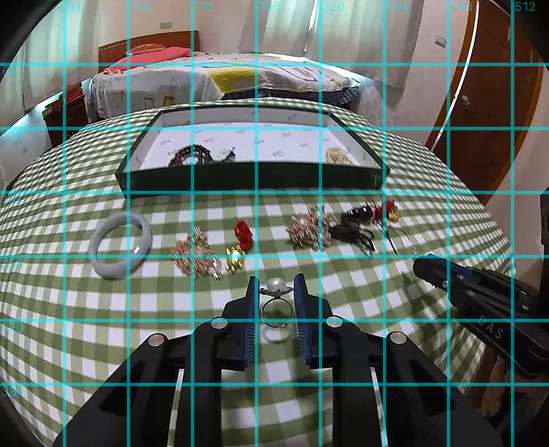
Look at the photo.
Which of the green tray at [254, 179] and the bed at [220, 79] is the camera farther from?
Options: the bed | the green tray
the bed
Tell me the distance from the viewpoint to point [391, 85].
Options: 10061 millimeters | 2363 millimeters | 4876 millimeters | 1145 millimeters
1145 millimeters
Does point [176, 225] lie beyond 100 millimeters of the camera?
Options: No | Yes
Yes
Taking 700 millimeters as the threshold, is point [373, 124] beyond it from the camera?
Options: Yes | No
Yes
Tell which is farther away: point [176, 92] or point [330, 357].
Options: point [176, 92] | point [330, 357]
point [176, 92]
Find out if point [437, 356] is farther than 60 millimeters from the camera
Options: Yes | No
Yes
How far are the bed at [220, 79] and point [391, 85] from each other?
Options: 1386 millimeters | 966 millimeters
1386 millimeters
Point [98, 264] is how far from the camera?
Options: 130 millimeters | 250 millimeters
130 millimeters
